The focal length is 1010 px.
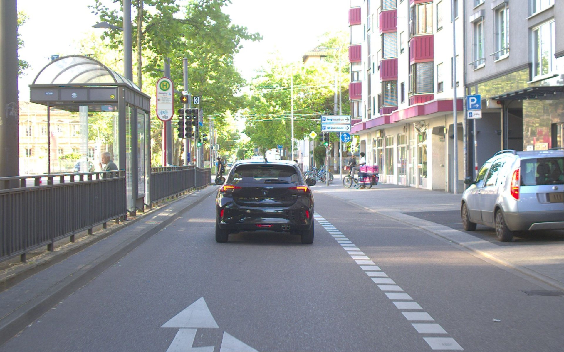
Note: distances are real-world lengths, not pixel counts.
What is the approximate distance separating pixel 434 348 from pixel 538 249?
8.43 metres

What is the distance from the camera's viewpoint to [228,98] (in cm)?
5359

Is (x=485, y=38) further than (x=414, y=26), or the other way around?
(x=414, y=26)

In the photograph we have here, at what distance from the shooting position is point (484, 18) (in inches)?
1491

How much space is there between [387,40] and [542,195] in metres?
49.1

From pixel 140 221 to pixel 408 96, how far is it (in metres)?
39.0

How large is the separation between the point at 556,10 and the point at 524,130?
7.88 m

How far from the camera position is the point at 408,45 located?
56595mm

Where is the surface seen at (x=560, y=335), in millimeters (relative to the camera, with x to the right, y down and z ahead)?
(2408, 1395, 8658)

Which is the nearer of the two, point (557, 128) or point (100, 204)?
point (100, 204)

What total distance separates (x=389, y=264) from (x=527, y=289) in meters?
2.68

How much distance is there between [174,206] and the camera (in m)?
24.6

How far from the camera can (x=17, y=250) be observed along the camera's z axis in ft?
35.1

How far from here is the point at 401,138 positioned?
59.9 m

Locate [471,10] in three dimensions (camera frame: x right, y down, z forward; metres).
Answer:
(7.71, -6.49, 40.45)

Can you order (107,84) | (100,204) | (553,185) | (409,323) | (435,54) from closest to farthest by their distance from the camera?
(409,323) < (100,204) < (553,185) < (107,84) < (435,54)

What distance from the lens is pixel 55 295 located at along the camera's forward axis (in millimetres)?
9739

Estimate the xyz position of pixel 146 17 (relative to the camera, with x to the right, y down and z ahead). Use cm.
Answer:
(-362, -417, 2723)

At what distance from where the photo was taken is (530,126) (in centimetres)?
3633

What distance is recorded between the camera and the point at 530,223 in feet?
56.6

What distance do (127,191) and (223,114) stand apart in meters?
36.2

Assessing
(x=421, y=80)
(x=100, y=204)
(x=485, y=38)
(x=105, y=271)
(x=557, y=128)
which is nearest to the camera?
(x=105, y=271)
